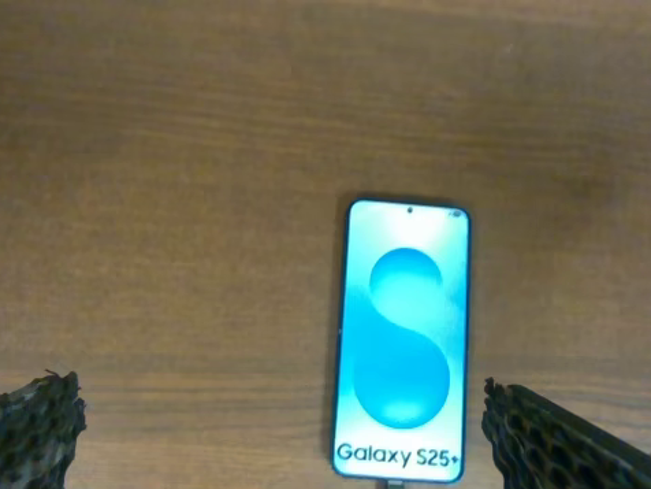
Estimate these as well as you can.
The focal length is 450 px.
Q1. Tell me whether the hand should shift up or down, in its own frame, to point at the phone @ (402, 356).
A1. Down

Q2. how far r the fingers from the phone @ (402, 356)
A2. Around 17.7 centimetres

